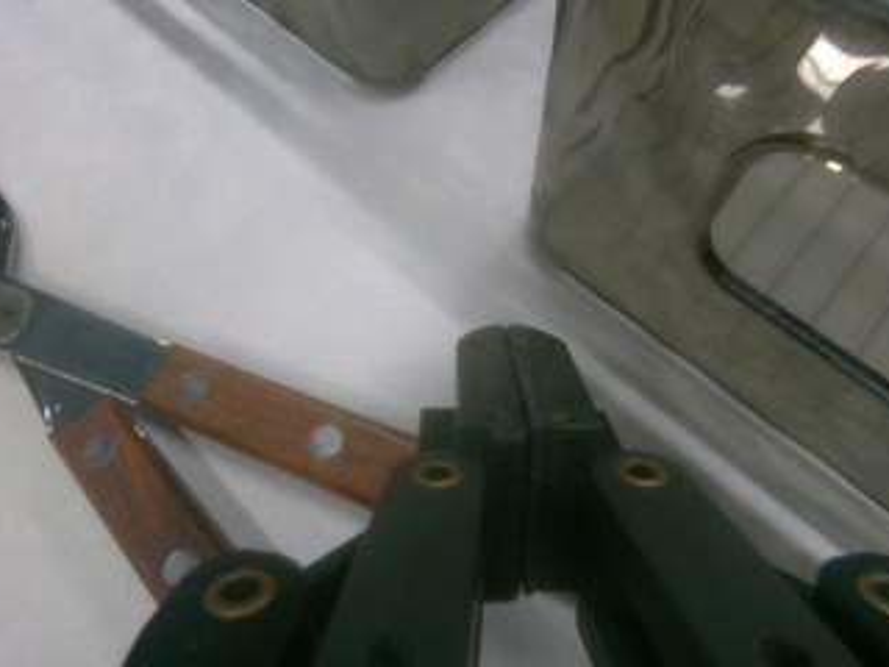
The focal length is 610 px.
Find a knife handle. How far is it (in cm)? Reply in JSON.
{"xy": [306, 437], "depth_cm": 10.7}
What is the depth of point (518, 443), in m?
0.074
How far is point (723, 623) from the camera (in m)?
0.047
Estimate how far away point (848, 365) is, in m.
0.087
